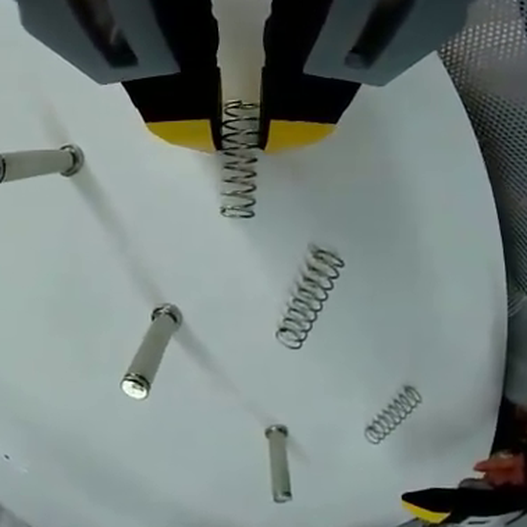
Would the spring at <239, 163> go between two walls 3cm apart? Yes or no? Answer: yes
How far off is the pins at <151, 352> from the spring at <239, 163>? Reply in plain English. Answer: Roughly 9.1cm.
